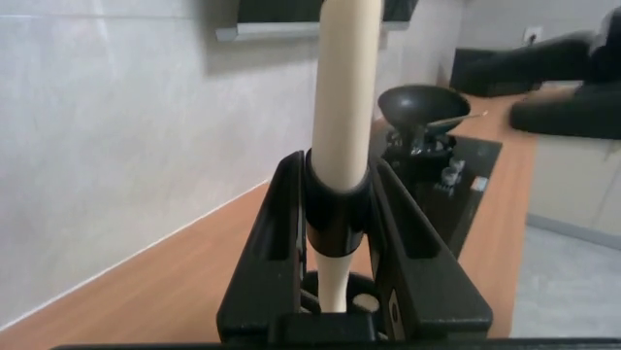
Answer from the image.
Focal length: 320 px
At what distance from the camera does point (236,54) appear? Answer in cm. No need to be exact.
Looks like 69 cm.
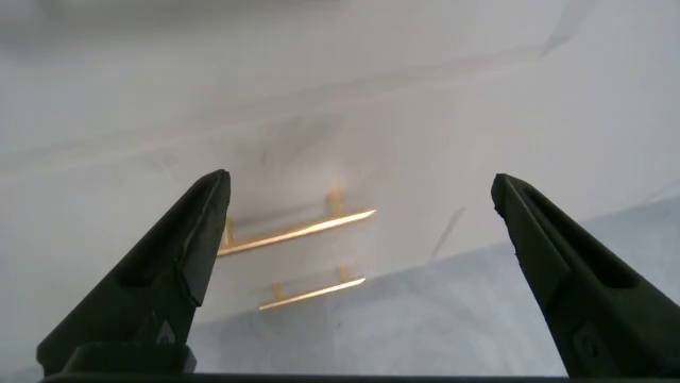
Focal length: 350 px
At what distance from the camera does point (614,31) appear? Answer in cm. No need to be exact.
Looks like 31 cm.
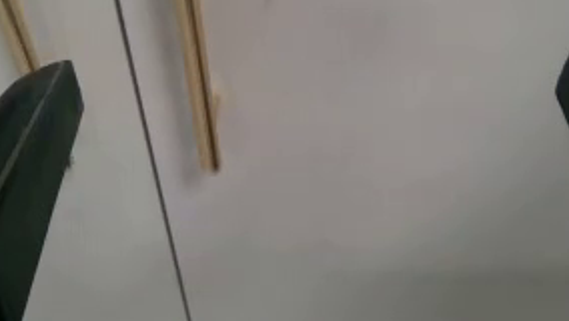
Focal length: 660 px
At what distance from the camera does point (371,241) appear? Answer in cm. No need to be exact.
Looks like 45 cm.
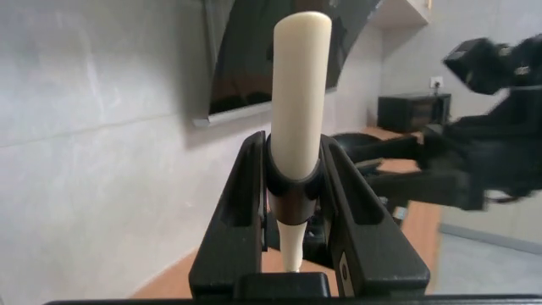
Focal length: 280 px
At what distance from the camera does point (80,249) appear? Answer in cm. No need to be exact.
Looks like 58 cm.
